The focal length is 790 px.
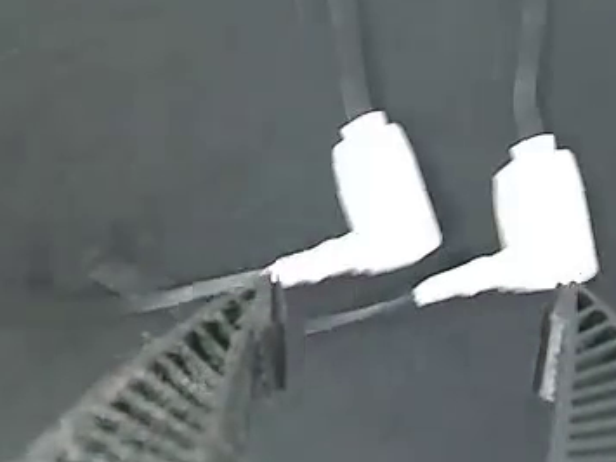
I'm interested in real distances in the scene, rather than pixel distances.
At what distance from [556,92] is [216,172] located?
13.5 centimetres

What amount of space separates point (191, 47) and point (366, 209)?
0.091 metres

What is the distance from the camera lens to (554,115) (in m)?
0.300

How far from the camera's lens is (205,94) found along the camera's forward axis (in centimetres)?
29.9

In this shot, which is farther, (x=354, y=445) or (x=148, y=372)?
(x=354, y=445)

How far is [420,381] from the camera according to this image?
29.7 centimetres

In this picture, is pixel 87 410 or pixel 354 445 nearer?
pixel 87 410

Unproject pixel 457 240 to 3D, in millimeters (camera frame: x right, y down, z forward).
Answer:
(57, 4, 299)

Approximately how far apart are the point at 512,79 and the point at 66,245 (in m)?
0.180

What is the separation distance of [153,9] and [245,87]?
0.150 feet

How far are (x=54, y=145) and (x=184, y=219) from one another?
5.5cm

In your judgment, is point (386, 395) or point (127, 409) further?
point (386, 395)

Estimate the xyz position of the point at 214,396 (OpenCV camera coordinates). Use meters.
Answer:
(-0.012, 0.021, 0.101)

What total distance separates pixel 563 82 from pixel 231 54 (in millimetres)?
129

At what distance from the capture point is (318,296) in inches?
11.72

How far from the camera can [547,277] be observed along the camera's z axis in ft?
0.978

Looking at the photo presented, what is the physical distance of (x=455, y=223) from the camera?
0.299 m

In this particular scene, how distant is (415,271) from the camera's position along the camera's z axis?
298 mm

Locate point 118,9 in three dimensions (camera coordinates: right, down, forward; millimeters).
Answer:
(-72, -84, 298)

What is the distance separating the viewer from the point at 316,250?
11.74 inches

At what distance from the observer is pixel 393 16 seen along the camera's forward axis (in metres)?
0.300
